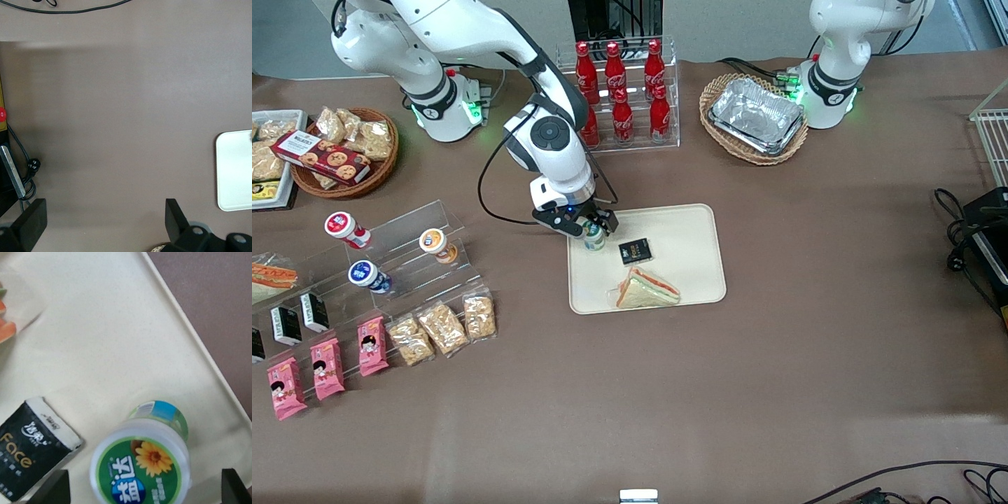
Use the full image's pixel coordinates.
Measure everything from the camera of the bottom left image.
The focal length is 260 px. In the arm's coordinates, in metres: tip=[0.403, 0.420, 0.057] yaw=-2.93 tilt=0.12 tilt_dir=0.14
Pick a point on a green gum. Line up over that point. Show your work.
Green gum: at (142, 474)
Spot straight below the gripper: (147, 471)
Gap right in the picture ≈ 0.001 m
Gap up in the picture ≈ 0.008 m
Picture right, in the arm's axes = (cos(yaw), sin(yaw)) = (cos(-2.93), sin(-2.93)) = (-0.978, -0.210)
Picture up, in the arm's axes = (-sin(yaw), cos(yaw)) = (0.210, -0.978)
Move = gap right × picture right + gap up × picture up = 0.001 × (-0.978, -0.210) + 0.008 × (0.210, -0.978) = (0.001, -0.008) m
Target = tip + move = (0.403, 0.420) + (0.001, -0.008) = (0.404, 0.412) m
Distance to move = √(0.001² + (-0.008)²) = 0.008 m
Lined up already (within 0.02 m)? 0.008 < 0.02, so yes
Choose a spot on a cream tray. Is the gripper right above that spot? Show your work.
Cream tray: at (115, 342)
Spot straight below the gripper: (147, 471)
Gap right in the picture ≈ -0.036 m
Gap up in the picture ≈ 0.079 m
Picture right, in the arm's axes = (cos(yaw), sin(yaw)) = (cos(-2.93), sin(-2.93)) = (-0.978, -0.210)
Picture up, in the arm's axes = (-sin(yaw), cos(yaw)) = (0.210, -0.978)
Move = gap right × picture right + gap up × picture up = -0.036 × (-0.978, -0.210) + 0.079 × (0.210, -0.978) = (0.052, -0.070) m
Target = tip + move = (0.403, 0.420) + (0.052, -0.070) = (0.455, 0.350) m
Distance to move = √(0.052² + (-0.070)²) = 0.087 m
Lined up (within 0.02 m)? 0.087 ≥ 0.02, so no
